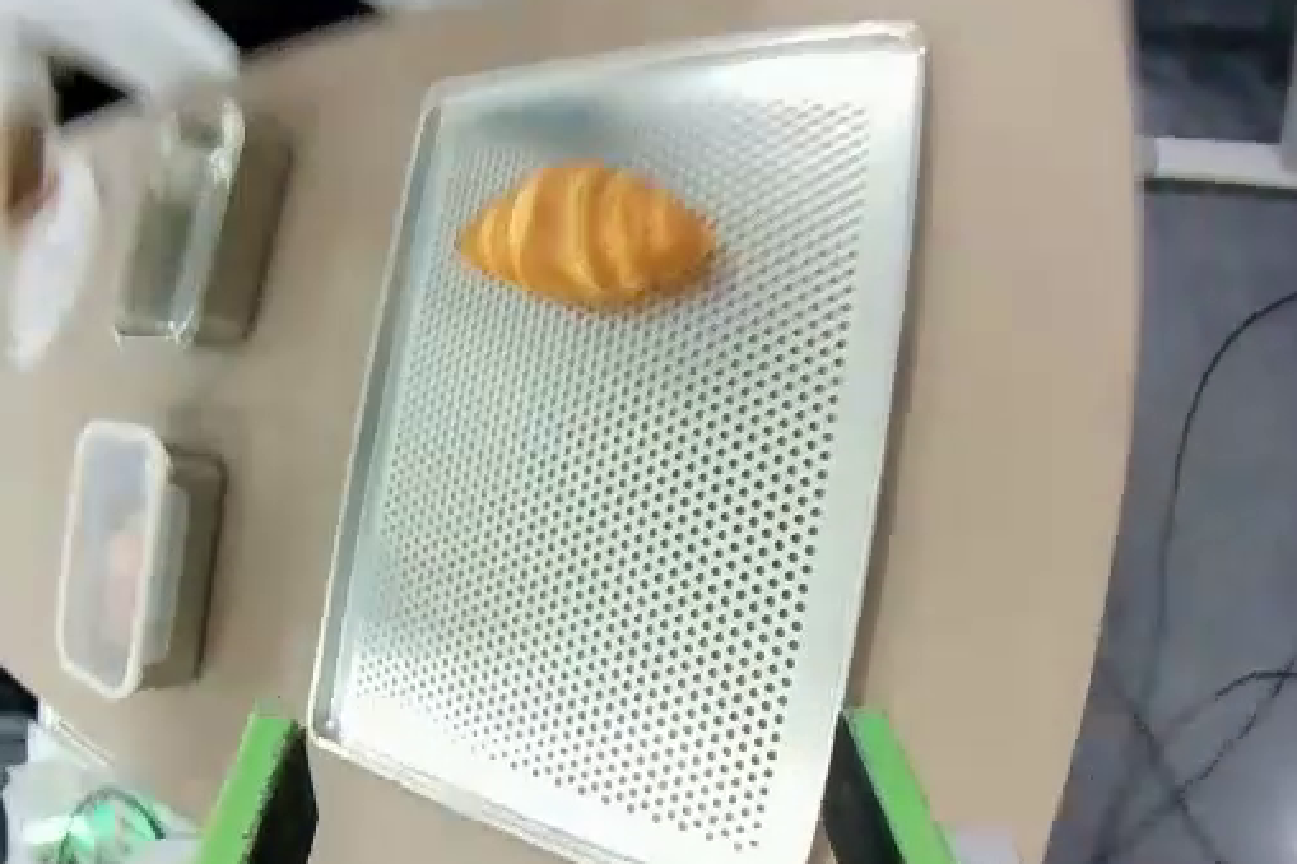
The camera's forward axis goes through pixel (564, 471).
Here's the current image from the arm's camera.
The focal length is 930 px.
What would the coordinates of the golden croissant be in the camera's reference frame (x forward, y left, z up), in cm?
41.7, -0.8, 10.9
